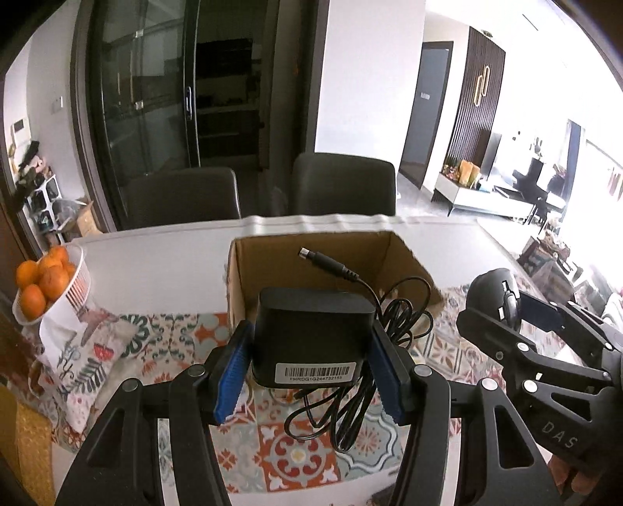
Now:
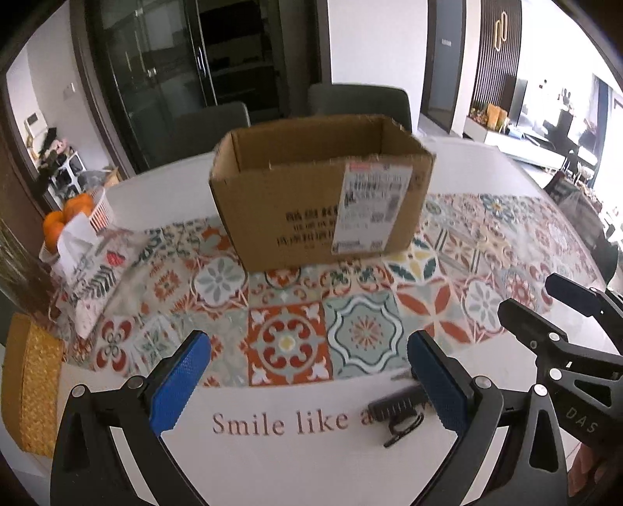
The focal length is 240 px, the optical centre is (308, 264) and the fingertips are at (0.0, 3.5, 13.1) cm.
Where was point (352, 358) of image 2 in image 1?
[356, 463]
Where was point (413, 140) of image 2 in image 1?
[415, 261]
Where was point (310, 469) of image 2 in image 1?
out of view
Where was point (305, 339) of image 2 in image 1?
[314, 451]
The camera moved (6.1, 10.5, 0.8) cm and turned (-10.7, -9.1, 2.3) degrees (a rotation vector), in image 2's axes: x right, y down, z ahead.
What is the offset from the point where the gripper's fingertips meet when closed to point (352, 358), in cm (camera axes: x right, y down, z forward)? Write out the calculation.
In image 1: (356, 463)
Lens distortion: too large to triangulate
Depth: about 25.0 cm
Right of the camera: about 4.9 cm
Down from the camera: about 10.5 cm
Offset = (right, down, depth) - fingertips = (4.9, 10.5, 25.0) - (0.0, 3.5, 13.1) = (4.9, 7.0, 11.9) cm
Between the fingers? no
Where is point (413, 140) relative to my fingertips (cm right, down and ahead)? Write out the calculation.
In image 1: (415, 261)
Lens distortion: too large to triangulate
Depth: about 24.4 cm
Right of the camera: about 12.7 cm
Down from the camera: about -15.1 cm
Offset = (right, down, depth) - fingertips = (12.7, -15.1, 24.4) - (0.0, 3.5, 13.1) = (12.7, -18.6, 11.3) cm
Between the fingers? no
